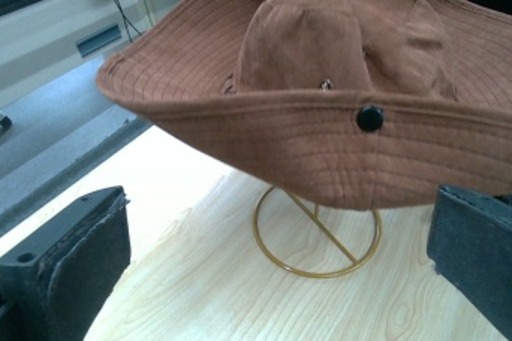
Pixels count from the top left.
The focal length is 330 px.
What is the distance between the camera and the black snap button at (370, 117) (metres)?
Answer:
About 0.16 m
